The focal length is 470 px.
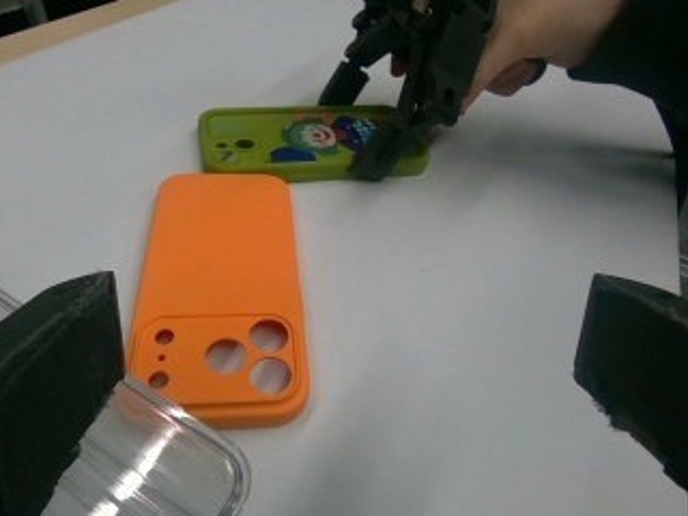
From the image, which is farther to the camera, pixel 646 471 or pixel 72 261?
pixel 72 261

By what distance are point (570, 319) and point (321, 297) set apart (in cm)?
13.3

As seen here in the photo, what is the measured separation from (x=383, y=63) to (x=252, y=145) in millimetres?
200

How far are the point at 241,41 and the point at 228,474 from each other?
39.4 centimetres

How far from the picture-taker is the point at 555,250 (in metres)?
0.292

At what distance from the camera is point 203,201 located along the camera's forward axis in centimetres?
25.7

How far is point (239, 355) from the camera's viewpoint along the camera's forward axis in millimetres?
195

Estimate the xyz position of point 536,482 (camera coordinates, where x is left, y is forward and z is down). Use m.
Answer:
(-0.076, 0.191, 0.090)

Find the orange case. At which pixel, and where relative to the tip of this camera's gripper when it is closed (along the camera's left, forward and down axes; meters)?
[222,280], offset (0.059, 0.106, 0.003)

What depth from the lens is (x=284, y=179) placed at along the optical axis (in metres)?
0.295

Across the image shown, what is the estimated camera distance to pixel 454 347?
0.757 feet

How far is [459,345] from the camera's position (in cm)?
23.2

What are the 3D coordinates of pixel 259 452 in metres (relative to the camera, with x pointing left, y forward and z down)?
(0.033, 0.180, 0.076)

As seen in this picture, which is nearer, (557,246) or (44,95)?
(557,246)

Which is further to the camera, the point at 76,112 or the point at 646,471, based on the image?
the point at 76,112

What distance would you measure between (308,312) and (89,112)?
232mm

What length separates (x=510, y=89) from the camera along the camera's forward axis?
0.329 m

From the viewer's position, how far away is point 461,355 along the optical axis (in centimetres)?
22.8
